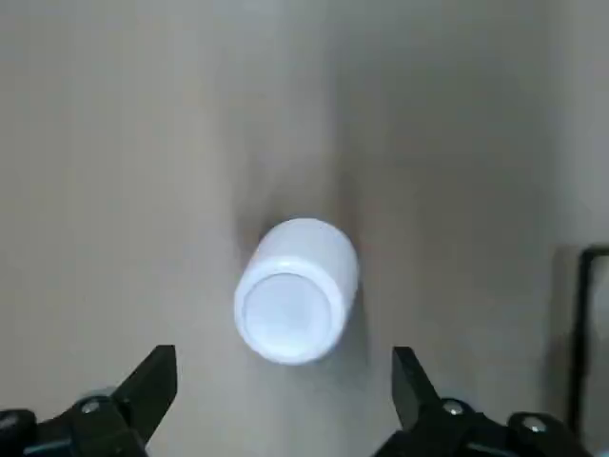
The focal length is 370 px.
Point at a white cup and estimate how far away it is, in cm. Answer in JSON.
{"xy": [295, 294], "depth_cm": 18.0}
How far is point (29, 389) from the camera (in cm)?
30.3
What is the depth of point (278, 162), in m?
0.257
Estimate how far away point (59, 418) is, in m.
0.094
